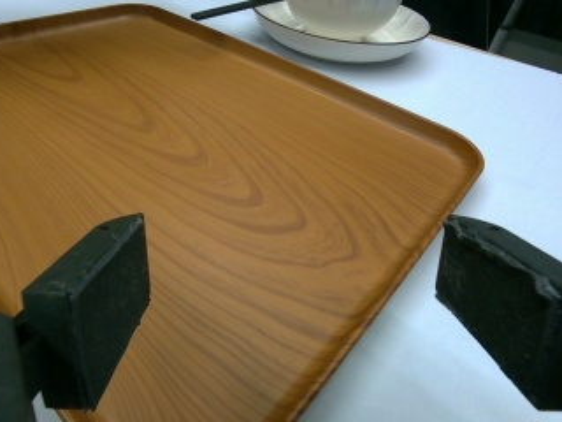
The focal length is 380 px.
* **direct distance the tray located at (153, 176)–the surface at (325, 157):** 0.105 meters.
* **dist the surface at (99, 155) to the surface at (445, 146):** 0.222 meters.
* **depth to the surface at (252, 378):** 0.136 meters.
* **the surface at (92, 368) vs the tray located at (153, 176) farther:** The tray located at (153, 176).
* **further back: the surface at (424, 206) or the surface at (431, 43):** The surface at (431, 43).
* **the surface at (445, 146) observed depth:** 0.264 meters.
